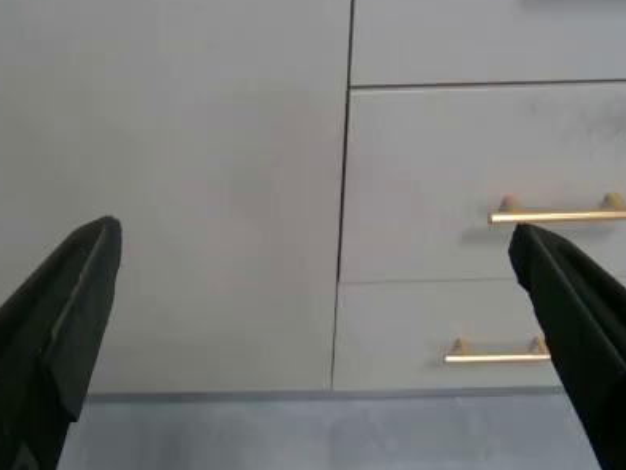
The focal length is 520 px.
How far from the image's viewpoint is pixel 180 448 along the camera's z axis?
29.18 inches

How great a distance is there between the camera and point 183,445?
2.439 feet

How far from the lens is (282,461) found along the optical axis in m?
0.739

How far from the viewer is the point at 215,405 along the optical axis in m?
0.790

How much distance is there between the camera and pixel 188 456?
734 mm
